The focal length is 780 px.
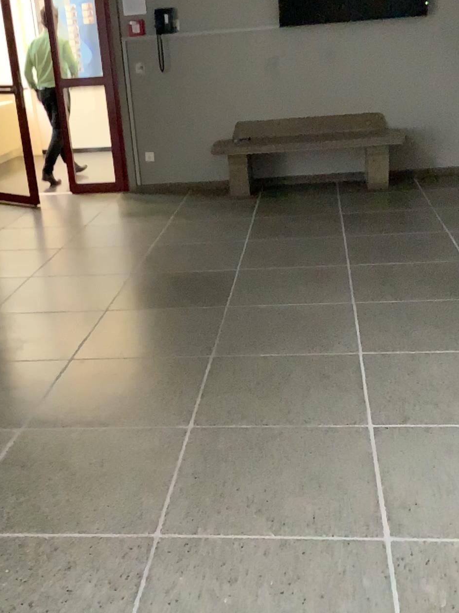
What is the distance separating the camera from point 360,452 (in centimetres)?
277

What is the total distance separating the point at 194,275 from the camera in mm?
4804

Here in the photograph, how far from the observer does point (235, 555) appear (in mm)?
2283

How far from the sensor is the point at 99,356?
3.75 metres

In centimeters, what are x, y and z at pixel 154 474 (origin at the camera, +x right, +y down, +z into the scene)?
(-26, 58, 273)

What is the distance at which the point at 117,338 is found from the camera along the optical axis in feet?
13.0

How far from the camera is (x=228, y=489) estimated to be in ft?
8.56

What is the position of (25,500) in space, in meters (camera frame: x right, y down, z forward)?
(-0.68, 0.65, 2.62)

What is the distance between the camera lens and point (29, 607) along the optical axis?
2.13 meters

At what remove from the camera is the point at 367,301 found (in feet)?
13.9

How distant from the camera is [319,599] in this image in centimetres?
209

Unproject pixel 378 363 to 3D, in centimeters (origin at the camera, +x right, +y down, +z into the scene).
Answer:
(66, 25, 346)
